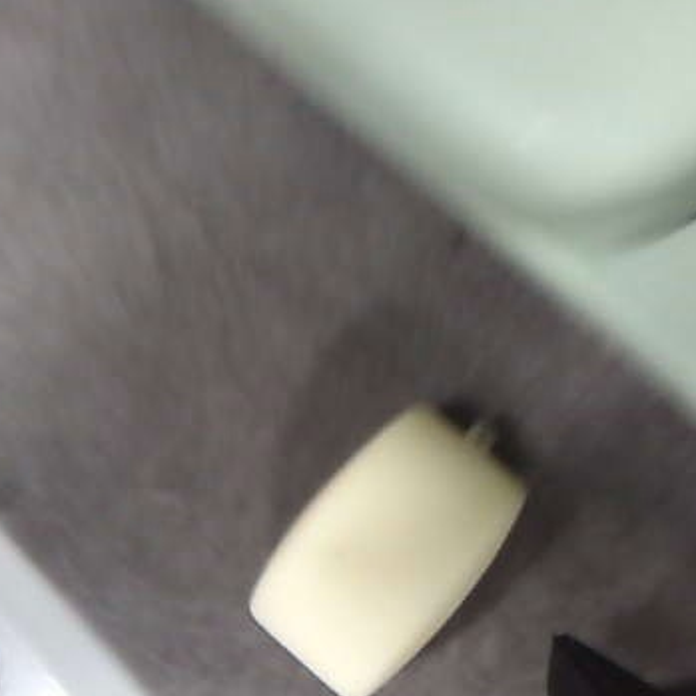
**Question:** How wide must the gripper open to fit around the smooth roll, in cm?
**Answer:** A grasp on the smooth roll requires a jaw opening of about 3.6 centimeters.

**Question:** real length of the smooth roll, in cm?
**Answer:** The physical length of the smooth roll comes to roughly 6.9 centimeters.

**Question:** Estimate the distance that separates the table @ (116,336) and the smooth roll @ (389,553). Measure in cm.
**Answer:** The straight-line distance between the table and the smooth roll is 10.5 centimeters.

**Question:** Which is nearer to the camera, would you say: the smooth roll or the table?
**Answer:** In the comparison between the smooth roll and the table, the closer to the camera is the smooth roll.

